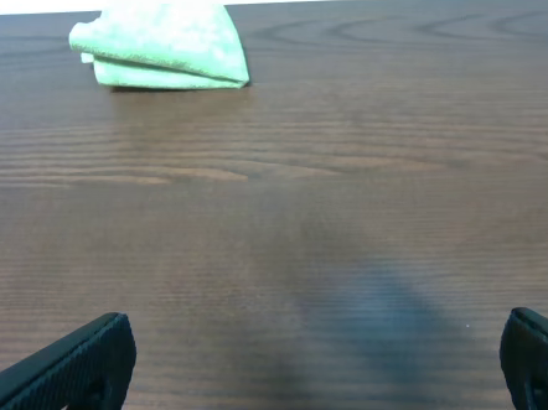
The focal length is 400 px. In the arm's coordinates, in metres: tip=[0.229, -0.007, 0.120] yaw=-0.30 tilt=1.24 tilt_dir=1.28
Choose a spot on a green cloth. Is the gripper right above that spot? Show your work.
Green cloth: pixel (165, 46)
Going straight down, the gripper lands: below the picture
Gap right in the picture ≈ -0.139 m
Gap up in the picture ≈ 0.316 m
Picture right, in the arm's axes = (cos(yaw), sin(yaw)) = (cos(-0.30), sin(-0.30)) = (0.955, -0.296)
Picture up, in the arm's axes = (-sin(yaw), cos(yaw)) = (0.296, 0.955)
Move = gap right * picture right + gap up * picture up = -0.139 * (0.955, -0.296) + 0.316 * (0.296, 0.955) = (-0.039, 0.343) m
New position = tip + move = (0.229, -0.007) + (-0.039, 0.343) = (0.190, 0.336) m
Distance to move = sqrt((-0.039)^2 + 0.343^2) = 0.345 m
Lined up (within 0.02 m)? 0.345 >= 0.02, so no
